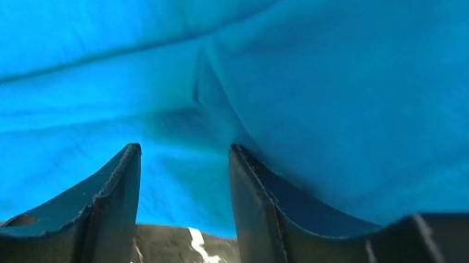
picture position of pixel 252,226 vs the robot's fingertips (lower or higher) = lower
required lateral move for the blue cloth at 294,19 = right
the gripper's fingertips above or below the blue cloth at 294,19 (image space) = below
